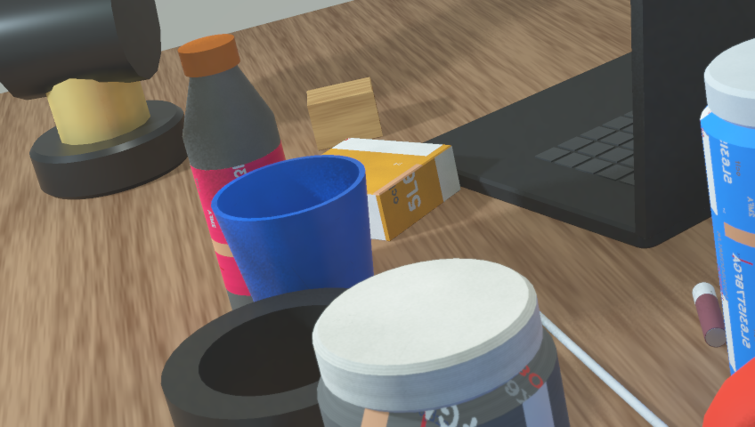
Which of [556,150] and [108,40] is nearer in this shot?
[556,150]

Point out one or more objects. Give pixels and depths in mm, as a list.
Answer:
- jar (439,350): 338 mm
- cup (301,237): 599 mm

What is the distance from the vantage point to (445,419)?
0.339 metres

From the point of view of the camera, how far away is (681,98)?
641 mm

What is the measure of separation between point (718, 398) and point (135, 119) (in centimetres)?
61.7

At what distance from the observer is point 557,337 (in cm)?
60.5

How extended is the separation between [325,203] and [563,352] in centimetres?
13.1

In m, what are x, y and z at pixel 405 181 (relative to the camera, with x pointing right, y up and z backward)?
(0.017, 0.019, -0.758)

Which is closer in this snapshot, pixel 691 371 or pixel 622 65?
pixel 691 371

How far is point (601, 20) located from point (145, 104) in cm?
39.1

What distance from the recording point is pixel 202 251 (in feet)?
2.624

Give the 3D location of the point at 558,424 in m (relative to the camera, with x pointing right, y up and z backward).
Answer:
(0.051, -0.060, -0.359)

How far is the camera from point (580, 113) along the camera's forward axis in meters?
0.848

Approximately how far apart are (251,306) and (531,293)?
0.863ft

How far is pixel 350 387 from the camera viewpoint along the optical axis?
0.345m

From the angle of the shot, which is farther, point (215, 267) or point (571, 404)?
point (215, 267)

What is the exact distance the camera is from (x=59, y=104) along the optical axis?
93.5 centimetres

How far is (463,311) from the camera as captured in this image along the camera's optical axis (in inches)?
13.98
